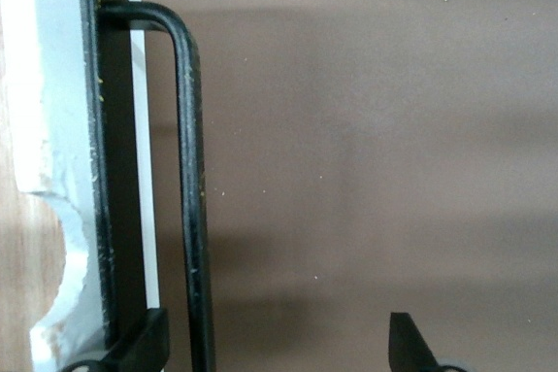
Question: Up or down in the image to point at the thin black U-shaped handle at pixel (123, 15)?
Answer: Needs to go up.

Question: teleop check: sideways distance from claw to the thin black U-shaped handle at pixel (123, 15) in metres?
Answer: Approximately 0.056 metres to the left.

